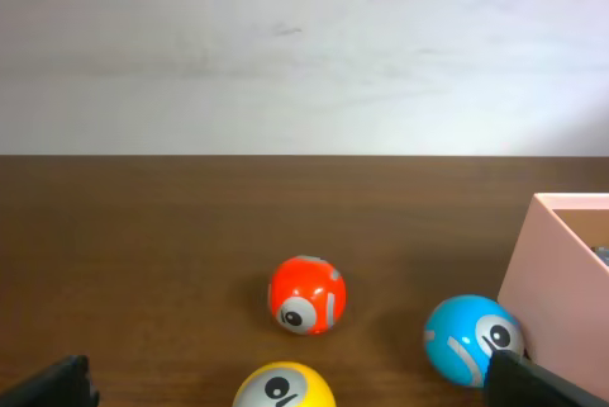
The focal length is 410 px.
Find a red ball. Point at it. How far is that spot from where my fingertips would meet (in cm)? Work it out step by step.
Where the fingertips would meet: pixel (290, 374), depth ≈ 9.5 cm
Red ball: pixel (308, 285), depth ≈ 29.0 cm
Ahead = object depth − fingertip depth = 29.0 − 9.5 = 19.5 cm
Right of the fingertips ≈ 1.1 cm
Down from the fingertips ≈ 0.6 cm
Straight-line distance = √(ahead² + right² + down²) = √(19.5² + 1.1² + 0.6²) = 19.5 cm
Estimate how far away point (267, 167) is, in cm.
58.2
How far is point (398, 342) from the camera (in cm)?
31.1
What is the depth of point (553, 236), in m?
0.262
